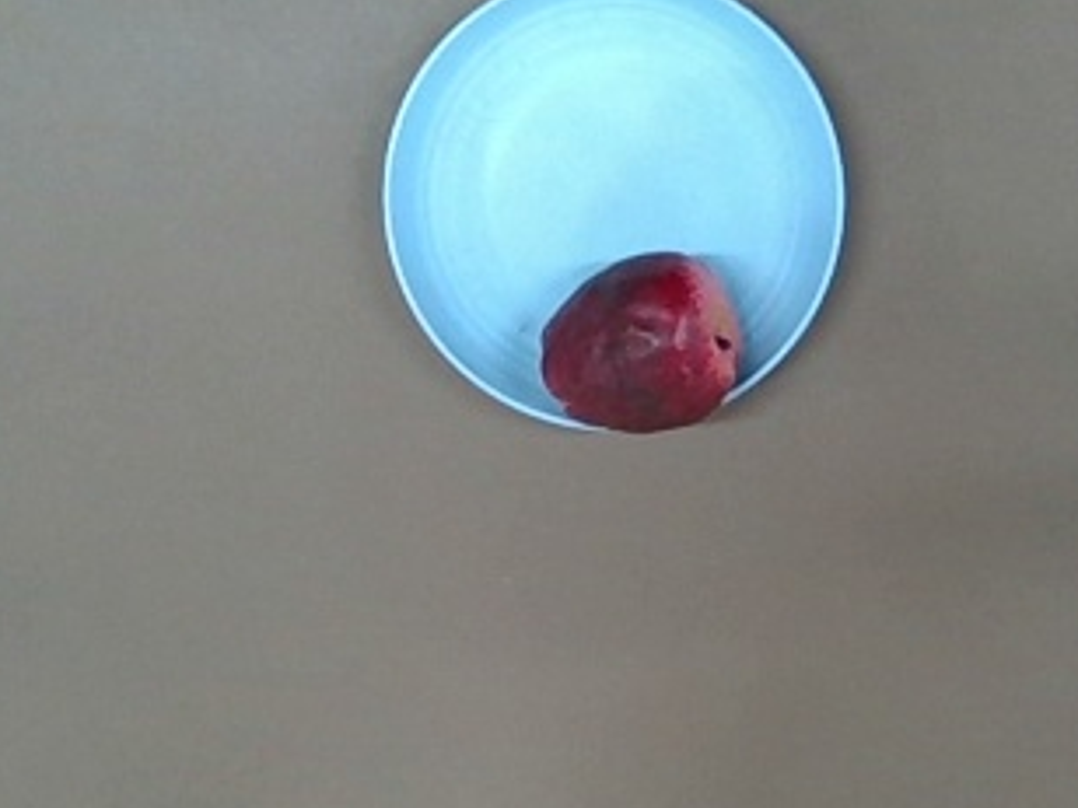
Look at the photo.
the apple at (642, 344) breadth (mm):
85
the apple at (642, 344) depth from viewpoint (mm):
555
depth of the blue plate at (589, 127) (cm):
59
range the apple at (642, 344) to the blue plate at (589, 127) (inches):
4
